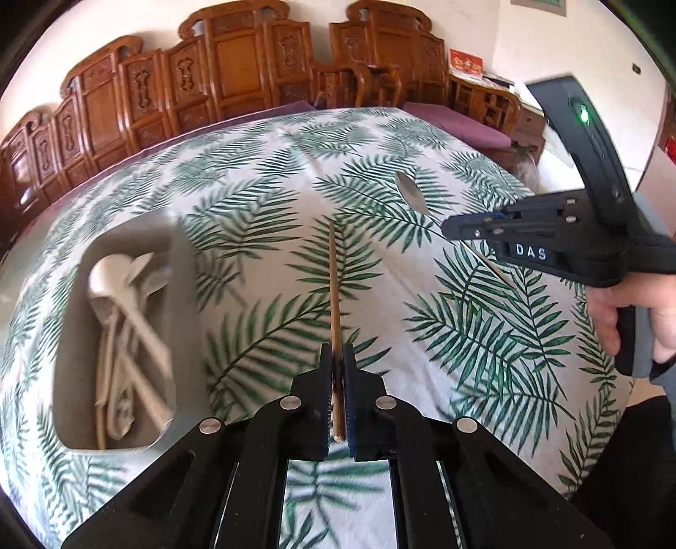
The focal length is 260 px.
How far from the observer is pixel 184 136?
0.82m

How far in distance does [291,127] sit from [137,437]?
557 millimetres

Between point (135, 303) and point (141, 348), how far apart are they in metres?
0.04

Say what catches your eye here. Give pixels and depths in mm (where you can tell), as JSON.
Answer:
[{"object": "spoon bowl", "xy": [411, 195], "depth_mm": 208}, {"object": "grey utensil tray", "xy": [178, 296], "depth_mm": 151}, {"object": "wooden chopstick", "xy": [334, 292]}]

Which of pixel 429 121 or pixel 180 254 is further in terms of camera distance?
pixel 429 121

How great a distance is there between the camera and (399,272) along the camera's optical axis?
220 mm

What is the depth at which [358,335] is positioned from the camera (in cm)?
18.3

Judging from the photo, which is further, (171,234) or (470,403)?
(171,234)

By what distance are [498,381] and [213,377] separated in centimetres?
20.7

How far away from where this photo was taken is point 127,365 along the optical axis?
0.14 m

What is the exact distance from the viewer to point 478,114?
3.240ft

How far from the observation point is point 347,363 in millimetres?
105

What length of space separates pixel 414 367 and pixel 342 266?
0.339 feet

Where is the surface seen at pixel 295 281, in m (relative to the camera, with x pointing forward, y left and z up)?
(0.213, 0.034, 0.005)

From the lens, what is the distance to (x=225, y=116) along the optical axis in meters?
0.91

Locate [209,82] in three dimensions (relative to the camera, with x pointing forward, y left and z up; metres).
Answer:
(0.782, 0.572, 0.914)

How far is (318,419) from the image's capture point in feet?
0.25

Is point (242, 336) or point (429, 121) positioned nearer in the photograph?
point (242, 336)
